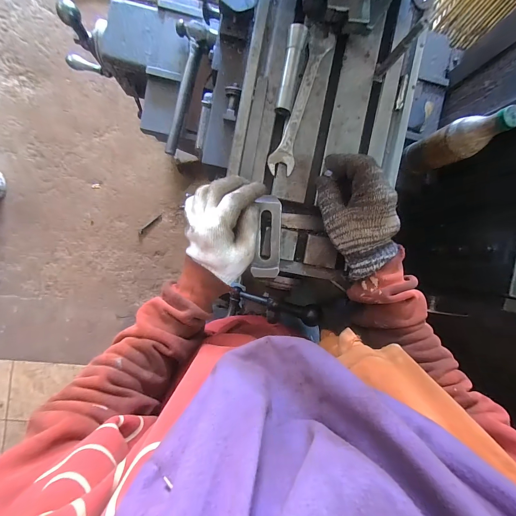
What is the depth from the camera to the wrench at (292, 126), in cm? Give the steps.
Edges: (322, 31), (274, 175)
Real size parallel to the image plane ≈ 21.5 cm
Size in pixels = √((322 − 274)² + (175 − 31)²) = 152 px
Focal length ≈ 260 px
Distance from the camera = focal length × real size ÷ size in pixels = 260 × 21.5 ÷ 152 = 36.8 cm
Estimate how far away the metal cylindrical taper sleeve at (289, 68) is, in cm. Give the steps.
Edges: (299, 23), (284, 112)
Real size parallel to the image plane ≈ 12.3 cm
Size in pixels = √((299 − 284)² + (112 − 23)²) = 90 px
Distance from the camera = focal length × real size ÷ size in pixels = 260 × 12.3 ÷ 90 = 35.5 cm
